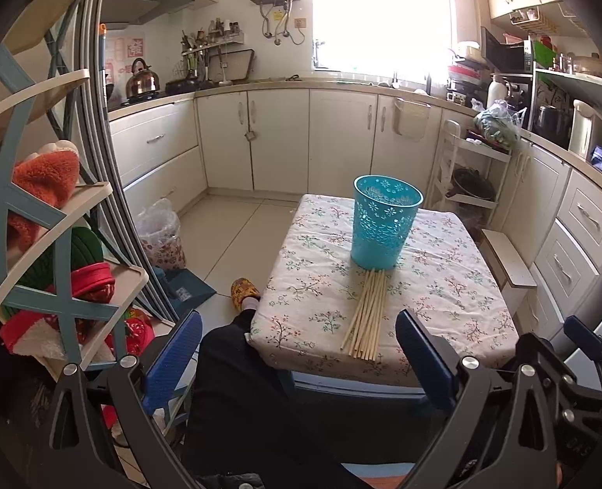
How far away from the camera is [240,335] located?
362 mm

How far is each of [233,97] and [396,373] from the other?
4.923 ft

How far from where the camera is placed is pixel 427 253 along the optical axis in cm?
51.2

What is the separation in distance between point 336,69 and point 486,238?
153.0 cm

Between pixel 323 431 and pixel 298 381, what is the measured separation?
18.4 cm

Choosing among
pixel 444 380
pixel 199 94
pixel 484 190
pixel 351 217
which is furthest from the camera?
pixel 199 94

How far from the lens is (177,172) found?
1275 millimetres

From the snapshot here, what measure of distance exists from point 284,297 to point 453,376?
357 millimetres

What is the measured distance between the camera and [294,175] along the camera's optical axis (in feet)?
4.762

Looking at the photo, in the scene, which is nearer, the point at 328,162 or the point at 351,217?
the point at 351,217

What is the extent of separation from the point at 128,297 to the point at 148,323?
0.606ft

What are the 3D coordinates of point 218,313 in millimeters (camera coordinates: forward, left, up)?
(886, 328, -275)

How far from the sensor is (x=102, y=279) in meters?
0.242

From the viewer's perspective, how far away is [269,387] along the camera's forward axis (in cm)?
29.7

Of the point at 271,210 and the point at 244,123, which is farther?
the point at 271,210

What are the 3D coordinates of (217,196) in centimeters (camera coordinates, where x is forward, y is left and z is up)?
(166.2, 61.1, 35.3)

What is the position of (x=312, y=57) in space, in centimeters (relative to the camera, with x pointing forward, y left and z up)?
(139.6, -9.3, 139.5)

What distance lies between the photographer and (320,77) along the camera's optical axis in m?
1.493

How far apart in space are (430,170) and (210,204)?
4.738 ft

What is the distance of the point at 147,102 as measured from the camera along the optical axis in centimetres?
86.4

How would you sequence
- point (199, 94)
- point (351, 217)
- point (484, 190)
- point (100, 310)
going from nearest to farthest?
point (100, 310) < point (351, 217) < point (484, 190) < point (199, 94)

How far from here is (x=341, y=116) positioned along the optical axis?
45.89 inches

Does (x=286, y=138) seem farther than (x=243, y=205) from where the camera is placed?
No
